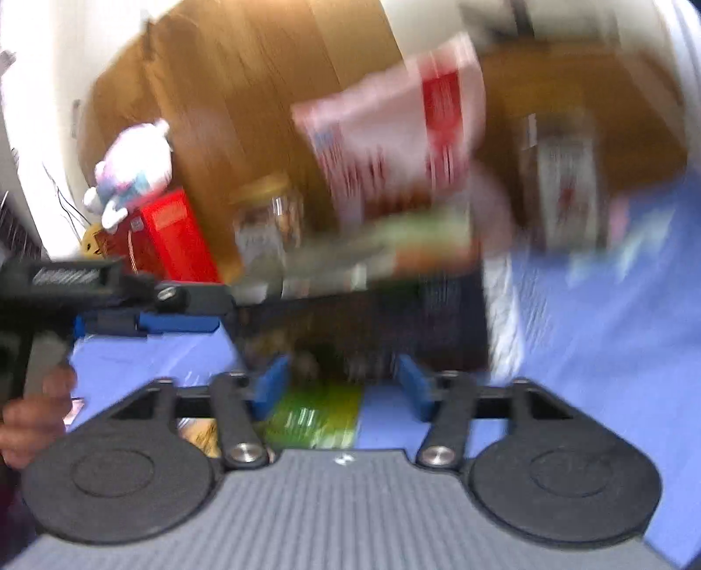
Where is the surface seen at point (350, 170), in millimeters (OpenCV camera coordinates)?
(10, -124, 356)

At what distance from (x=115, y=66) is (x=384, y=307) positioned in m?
0.730

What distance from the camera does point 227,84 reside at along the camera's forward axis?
16.20 inches

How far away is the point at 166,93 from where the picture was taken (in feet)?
1.482

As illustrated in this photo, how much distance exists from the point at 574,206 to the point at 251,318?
305 millimetres

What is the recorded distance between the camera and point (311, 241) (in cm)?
34.9

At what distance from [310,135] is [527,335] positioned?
32.9cm

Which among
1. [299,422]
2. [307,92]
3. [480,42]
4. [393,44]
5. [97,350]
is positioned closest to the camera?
[299,422]

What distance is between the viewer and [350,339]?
0.213 meters

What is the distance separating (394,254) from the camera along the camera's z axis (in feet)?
0.742

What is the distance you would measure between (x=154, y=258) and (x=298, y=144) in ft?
0.935

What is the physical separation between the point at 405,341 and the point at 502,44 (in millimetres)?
357

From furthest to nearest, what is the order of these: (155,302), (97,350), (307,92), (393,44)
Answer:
(97,350) > (307,92) > (393,44) > (155,302)

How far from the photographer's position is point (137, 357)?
39.2 centimetres

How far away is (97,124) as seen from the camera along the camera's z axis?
529mm

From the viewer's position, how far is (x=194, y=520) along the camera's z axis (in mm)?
35

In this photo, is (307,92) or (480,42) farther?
(307,92)

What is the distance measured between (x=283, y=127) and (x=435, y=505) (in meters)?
0.471

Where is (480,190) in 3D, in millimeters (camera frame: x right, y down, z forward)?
(142, -91, 303)

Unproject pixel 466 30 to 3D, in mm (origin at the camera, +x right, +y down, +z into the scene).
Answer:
(151, -303, 287)

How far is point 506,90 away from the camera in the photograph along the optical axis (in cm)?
29.1

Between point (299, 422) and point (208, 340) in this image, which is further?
point (208, 340)

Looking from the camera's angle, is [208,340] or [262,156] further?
[262,156]
